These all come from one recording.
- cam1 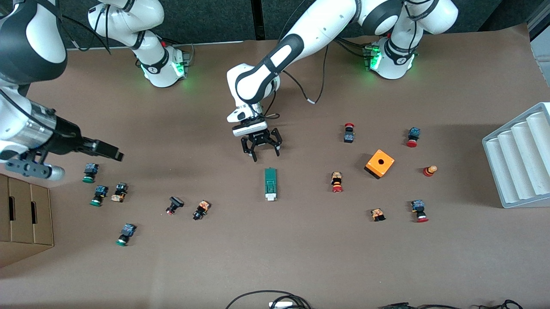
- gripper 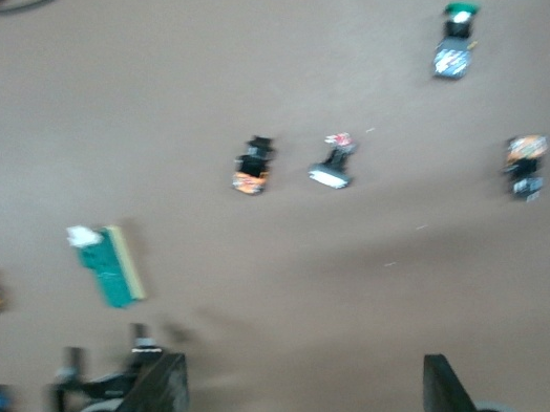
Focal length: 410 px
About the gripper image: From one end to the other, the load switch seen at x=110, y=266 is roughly five inches.
